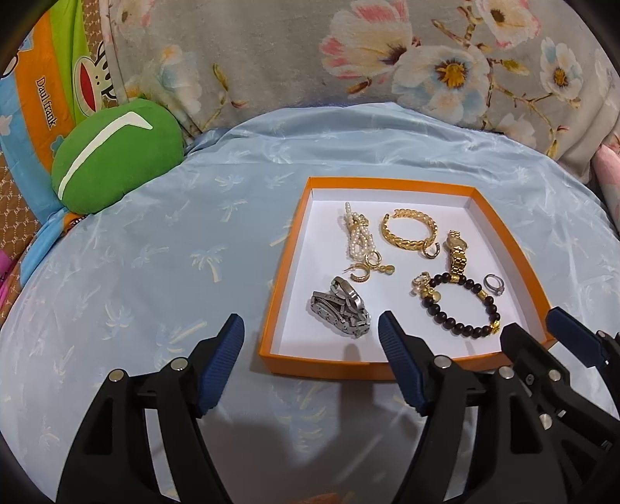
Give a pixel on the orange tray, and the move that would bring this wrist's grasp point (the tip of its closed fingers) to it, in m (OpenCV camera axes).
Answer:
(286, 271), offset (-0.016, -0.021, 0.041)

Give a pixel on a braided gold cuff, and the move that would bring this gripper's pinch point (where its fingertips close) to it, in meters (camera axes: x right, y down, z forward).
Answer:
(409, 232), offset (0.100, -0.054, 0.094)

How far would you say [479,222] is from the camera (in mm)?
222

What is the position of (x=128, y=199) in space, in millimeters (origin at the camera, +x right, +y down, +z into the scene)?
(-348, -100, 351)

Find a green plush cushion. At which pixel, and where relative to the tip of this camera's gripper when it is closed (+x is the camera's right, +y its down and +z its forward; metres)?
(116,163), offset (-0.401, -0.220, 0.216)

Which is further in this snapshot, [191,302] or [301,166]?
[301,166]

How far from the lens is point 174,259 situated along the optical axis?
221 mm

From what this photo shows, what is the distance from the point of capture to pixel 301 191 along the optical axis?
303 millimetres

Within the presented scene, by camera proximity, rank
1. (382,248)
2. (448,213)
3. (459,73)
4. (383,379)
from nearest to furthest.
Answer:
(383,379) < (382,248) < (448,213) < (459,73)

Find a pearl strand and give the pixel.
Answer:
(358, 238)

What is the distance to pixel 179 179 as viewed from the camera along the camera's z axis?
36.7 cm

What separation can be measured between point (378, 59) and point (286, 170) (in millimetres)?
290

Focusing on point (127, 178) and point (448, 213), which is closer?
point (448, 213)

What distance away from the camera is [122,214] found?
0.315 m

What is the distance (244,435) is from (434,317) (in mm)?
149

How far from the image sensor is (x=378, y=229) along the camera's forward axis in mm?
231

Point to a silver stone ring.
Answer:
[495,284]

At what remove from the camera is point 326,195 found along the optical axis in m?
0.273

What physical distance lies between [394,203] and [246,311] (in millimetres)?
202

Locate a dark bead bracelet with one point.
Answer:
(458, 306)

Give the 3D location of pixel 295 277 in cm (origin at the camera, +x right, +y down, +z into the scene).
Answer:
(-1.2, 2.0, 19.2)

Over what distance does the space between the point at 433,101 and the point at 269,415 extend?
55.3 cm

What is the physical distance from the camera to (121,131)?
0.348 meters
